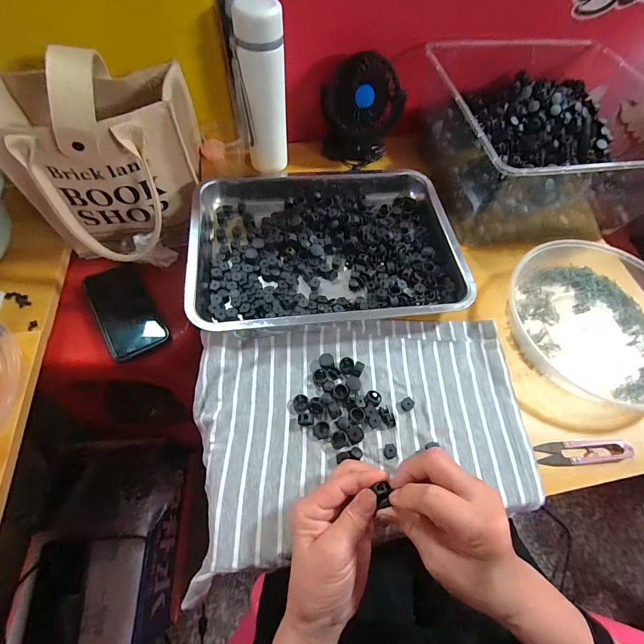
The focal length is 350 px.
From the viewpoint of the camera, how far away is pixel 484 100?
569 mm

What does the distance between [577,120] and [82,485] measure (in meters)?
0.992

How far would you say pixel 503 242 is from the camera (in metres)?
0.510

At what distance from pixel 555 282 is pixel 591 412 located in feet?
0.583

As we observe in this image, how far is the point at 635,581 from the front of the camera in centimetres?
77.3

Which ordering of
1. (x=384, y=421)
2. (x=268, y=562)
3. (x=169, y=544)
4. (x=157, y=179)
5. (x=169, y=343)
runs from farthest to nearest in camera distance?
(x=169, y=544) > (x=169, y=343) > (x=157, y=179) > (x=384, y=421) > (x=268, y=562)

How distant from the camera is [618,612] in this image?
2.434ft

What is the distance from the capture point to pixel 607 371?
41.7cm

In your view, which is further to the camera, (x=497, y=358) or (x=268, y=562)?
(x=497, y=358)

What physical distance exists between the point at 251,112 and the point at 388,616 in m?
0.643

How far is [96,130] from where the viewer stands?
39.1 cm

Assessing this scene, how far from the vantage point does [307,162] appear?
1.912 feet

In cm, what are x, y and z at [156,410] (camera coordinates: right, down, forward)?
(-44.0, 23.5, 92.4)

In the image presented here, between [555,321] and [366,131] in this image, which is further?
[366,131]

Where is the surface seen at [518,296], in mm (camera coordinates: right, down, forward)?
(264, -34, 467)

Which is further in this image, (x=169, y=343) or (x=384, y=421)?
(x=169, y=343)

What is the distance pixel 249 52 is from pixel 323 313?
13.12 inches

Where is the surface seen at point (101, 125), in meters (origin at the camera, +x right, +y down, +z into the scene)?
(-0.246, -0.220, 0.390)

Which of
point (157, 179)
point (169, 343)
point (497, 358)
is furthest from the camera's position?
point (169, 343)

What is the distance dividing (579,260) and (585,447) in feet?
0.942

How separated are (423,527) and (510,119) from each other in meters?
0.557

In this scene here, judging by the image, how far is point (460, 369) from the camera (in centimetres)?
41.5

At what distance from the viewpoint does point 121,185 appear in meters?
0.459
